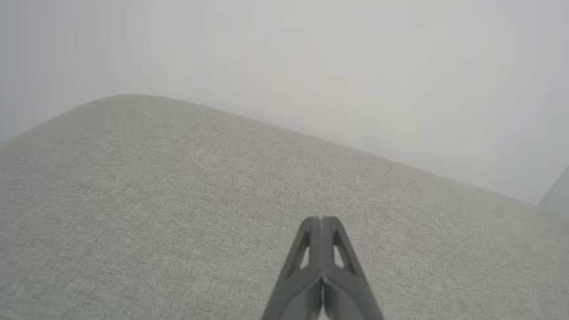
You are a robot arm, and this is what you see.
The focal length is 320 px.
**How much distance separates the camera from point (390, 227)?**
The camera is separated from point (390, 227) by 307 mm.

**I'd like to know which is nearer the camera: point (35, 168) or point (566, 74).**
Between point (35, 168) and point (566, 74), the one that comes first in depth is point (35, 168).

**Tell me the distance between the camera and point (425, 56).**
The image puts point (425, 56) at a depth of 618 mm.

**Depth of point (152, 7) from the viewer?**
Measured from the camera, point (152, 7) is 676 mm away.

